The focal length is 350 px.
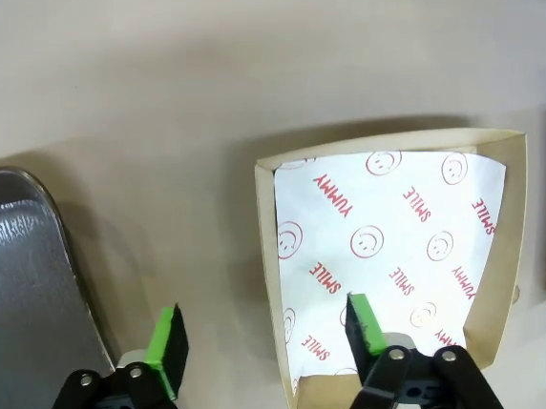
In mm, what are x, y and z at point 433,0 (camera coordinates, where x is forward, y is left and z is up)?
(141, -83, 104)

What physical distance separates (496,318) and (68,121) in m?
0.26

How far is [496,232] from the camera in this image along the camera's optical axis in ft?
0.55

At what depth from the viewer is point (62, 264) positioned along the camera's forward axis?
6.24 inches

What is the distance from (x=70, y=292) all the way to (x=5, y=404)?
0.15 meters

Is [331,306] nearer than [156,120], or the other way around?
[156,120]

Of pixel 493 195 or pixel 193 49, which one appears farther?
pixel 493 195

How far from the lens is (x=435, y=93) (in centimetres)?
15.3

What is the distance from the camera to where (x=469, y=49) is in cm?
14.8

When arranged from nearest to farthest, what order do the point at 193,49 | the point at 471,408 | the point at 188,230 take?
the point at 471,408 → the point at 193,49 → the point at 188,230

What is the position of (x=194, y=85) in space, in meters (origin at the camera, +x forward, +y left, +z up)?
(0.144, 0.035, 0.053)

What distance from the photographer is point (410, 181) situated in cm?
16.2

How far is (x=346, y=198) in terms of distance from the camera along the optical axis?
162 mm

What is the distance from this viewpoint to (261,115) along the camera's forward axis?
0.491ft

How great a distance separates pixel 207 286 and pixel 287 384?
0.07m

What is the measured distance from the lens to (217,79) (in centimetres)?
14.4

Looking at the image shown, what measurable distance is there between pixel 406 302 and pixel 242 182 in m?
0.11

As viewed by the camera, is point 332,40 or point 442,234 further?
point 442,234

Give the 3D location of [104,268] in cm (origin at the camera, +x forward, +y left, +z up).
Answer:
(16.2, 8.7, -3.3)

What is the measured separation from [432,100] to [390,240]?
2.91 inches

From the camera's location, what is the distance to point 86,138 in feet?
0.48

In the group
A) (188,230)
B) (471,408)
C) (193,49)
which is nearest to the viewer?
(471,408)

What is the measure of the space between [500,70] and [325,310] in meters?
0.17
